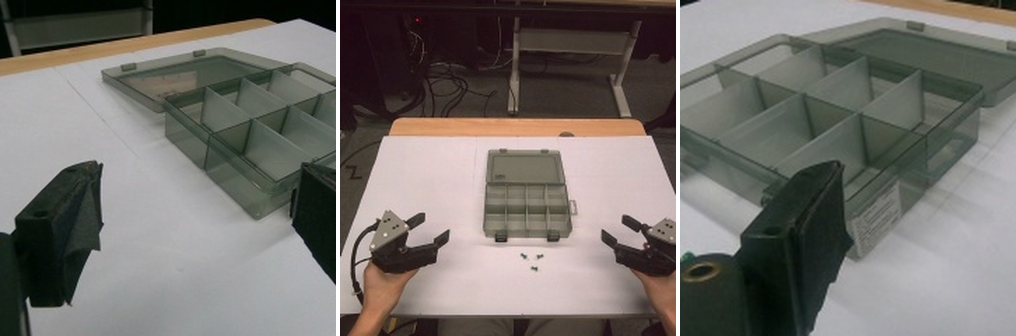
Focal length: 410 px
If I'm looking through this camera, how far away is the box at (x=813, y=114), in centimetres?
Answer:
27.5 cm
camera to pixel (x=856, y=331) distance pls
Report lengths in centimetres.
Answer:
17.8 cm
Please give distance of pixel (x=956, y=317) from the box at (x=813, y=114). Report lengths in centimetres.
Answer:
15.9 cm
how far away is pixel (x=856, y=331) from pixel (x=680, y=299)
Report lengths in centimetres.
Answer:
12.6 cm
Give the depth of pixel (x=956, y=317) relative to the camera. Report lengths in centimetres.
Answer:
17.3 cm
